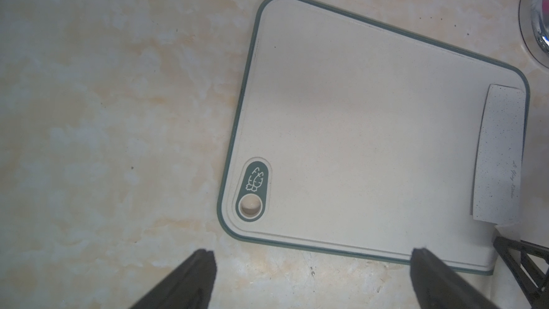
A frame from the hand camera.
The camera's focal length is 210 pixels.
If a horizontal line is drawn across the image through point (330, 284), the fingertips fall above it.
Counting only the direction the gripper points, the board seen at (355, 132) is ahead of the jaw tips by 6.9in.
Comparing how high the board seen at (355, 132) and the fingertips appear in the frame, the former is higher.
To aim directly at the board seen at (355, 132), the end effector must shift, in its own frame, down.
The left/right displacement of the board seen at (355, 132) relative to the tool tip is 2.7in to the right.
